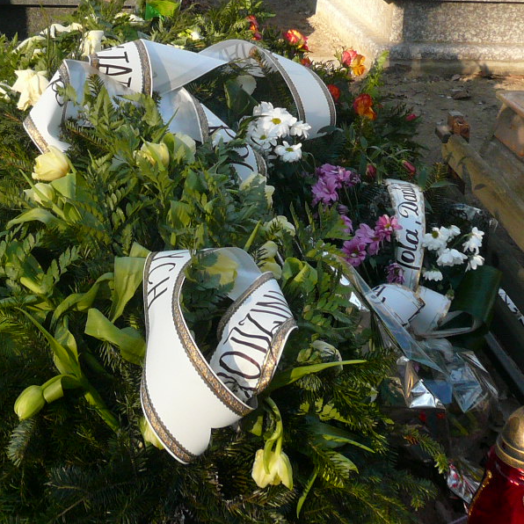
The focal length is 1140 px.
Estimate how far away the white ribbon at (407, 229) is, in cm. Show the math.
Opposite edges: (399, 179), (414, 292)
Actual size ≈ 25.4 cm
Size in pixels = sqrt((414 - 399)^2 + (292 - 179)^2) = 114 px
Distance = focal length * actual size / size in pixels = 1140 * 25.4 / 114 = 254.0 cm
